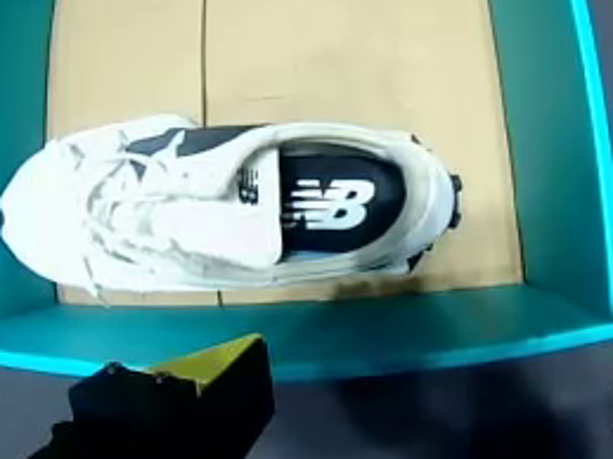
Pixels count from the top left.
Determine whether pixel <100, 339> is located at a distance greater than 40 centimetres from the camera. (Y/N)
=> N.
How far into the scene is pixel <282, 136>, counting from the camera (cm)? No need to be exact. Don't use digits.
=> Twenty-four centimetres.
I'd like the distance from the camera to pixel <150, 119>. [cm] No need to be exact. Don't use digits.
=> Thirty-one centimetres.
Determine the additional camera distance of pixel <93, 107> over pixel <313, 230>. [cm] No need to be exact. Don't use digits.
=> Seven centimetres.
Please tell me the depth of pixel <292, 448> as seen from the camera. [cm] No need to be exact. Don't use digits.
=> Thirty-five centimetres.
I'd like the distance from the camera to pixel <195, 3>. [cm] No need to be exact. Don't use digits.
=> Thirty-four centimetres.
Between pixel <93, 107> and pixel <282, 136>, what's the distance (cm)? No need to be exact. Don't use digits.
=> Twenty centimetres.
